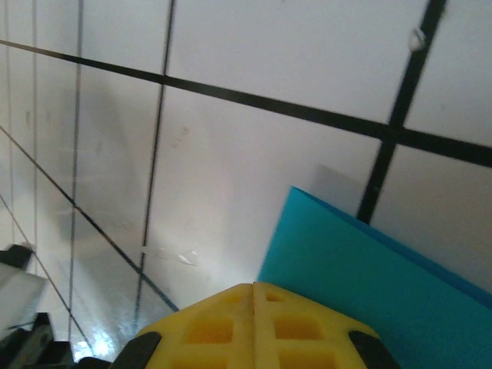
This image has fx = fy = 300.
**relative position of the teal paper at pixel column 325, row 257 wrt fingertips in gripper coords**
Right 1.8 cm, up 2.2 cm, back 0.7 cm.

